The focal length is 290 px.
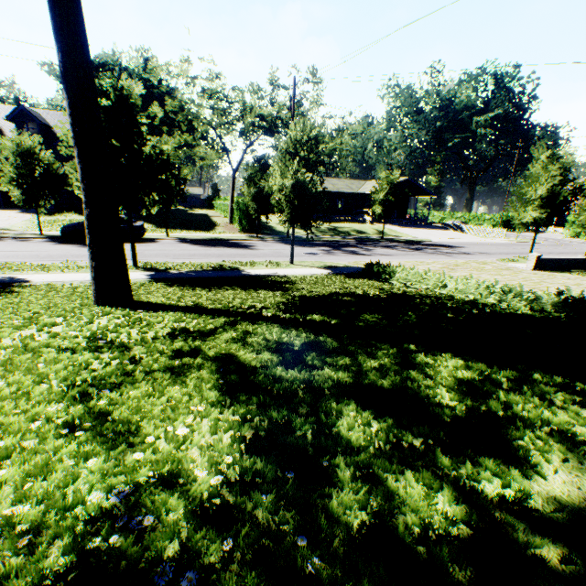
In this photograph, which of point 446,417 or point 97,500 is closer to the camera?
point 97,500

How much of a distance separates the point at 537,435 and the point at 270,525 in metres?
2.25

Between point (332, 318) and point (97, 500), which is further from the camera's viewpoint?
point (332, 318)

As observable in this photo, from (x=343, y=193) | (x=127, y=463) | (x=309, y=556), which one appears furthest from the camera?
(x=343, y=193)

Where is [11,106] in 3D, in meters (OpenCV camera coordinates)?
(-32.55, -21.54, 33.88)

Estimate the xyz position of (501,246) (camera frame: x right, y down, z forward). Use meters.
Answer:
(20.15, -4.47, 28.34)

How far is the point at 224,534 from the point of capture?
158 cm

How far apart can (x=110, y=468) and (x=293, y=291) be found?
7.25 metres

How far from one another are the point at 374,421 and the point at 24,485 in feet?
8.42

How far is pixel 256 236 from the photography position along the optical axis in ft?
81.4

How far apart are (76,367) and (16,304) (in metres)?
5.36

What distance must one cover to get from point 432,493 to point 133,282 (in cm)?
1098

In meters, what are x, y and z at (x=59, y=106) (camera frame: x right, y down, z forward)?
(-53.48, -42.77, 67.25)

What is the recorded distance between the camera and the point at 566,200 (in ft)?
58.7

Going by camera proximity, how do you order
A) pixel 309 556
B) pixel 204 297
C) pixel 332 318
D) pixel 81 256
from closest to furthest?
pixel 309 556, pixel 332 318, pixel 204 297, pixel 81 256

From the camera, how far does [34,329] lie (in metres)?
5.25

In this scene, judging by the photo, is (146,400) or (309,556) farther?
(146,400)

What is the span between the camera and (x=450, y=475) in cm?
197

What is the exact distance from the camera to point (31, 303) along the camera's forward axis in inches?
278

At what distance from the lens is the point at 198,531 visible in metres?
1.61

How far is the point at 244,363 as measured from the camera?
3.51m

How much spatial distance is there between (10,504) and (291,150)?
13.1 meters

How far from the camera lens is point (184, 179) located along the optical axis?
22000 mm
